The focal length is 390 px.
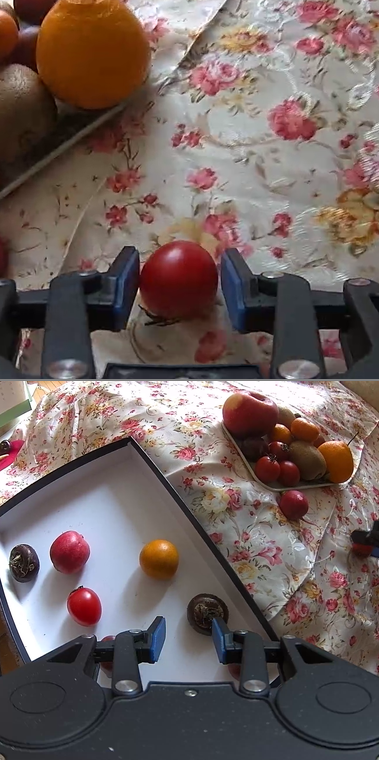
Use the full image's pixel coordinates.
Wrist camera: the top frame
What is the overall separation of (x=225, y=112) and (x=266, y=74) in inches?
1.31

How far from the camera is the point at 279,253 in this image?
0.564 feet

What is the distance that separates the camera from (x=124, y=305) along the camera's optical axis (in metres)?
0.101

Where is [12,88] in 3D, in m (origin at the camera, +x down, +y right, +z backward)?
(-0.055, -0.097, -0.197)

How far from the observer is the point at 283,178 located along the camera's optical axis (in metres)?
0.185

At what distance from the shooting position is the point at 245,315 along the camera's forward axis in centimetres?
9.7

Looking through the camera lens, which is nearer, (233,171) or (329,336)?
(329,336)

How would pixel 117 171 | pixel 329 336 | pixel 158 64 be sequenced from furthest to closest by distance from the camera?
pixel 158 64
pixel 117 171
pixel 329 336

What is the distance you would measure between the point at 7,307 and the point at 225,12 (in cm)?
22.3

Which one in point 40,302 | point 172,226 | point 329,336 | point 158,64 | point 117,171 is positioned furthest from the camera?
point 158,64

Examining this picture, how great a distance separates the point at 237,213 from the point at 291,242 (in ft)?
0.094

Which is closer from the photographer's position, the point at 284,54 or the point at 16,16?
the point at 284,54

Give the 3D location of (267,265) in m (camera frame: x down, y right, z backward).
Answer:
(0.034, 0.034, -0.171)

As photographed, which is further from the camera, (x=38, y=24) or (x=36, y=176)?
(x=38, y=24)

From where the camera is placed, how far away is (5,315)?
7.6 centimetres

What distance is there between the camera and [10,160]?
0.210m

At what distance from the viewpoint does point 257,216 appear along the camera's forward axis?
181 millimetres

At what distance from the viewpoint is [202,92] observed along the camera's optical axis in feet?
0.709

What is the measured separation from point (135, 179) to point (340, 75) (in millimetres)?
126

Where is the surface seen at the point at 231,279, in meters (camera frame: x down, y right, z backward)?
(0.026, 0.012, -0.113)

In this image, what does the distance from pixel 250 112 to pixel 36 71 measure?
13.1 cm

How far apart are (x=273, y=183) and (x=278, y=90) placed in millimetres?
55

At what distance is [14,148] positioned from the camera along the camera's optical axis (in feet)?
0.668
